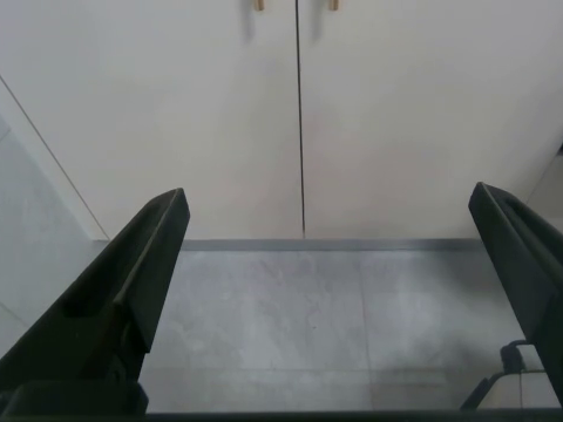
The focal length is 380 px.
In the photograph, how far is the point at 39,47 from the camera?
1.566 ft

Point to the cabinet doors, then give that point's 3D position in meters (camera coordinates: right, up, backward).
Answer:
(304, 106), at (0.033, 0.146, -0.531)

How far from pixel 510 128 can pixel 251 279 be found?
0.578 m

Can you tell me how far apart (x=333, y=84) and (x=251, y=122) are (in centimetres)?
12.9

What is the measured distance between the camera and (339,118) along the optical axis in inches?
21.46

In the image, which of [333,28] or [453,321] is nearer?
[333,28]

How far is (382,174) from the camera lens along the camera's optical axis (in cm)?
62.7

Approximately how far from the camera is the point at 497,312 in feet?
2.510

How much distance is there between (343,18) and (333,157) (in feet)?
0.710

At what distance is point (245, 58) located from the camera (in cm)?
47.9

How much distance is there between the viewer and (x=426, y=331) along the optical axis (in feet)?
2.467

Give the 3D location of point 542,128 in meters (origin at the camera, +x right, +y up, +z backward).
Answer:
(0.393, 0.125, -0.547)

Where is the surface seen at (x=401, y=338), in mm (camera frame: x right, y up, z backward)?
(242, -256, -745)

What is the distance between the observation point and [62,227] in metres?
0.683

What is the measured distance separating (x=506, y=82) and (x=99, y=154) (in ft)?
1.969

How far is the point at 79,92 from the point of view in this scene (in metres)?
0.523

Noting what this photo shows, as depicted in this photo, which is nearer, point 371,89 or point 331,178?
point 371,89

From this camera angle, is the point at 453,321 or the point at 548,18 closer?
the point at 548,18
